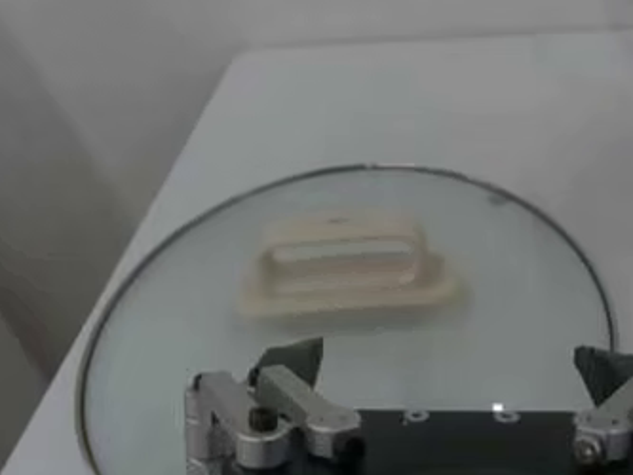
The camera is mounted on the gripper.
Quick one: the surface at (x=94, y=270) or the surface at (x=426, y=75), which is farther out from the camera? the surface at (x=94, y=270)
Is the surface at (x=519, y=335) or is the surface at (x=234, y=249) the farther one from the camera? the surface at (x=234, y=249)
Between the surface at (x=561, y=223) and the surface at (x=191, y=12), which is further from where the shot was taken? the surface at (x=191, y=12)
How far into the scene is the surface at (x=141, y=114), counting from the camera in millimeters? approximately 702 mm
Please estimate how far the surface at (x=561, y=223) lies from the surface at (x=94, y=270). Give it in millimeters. approximately 652 mm
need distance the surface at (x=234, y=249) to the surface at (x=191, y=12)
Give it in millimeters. approximately 323 mm
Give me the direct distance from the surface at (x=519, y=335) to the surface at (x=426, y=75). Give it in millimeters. approximately 306 mm
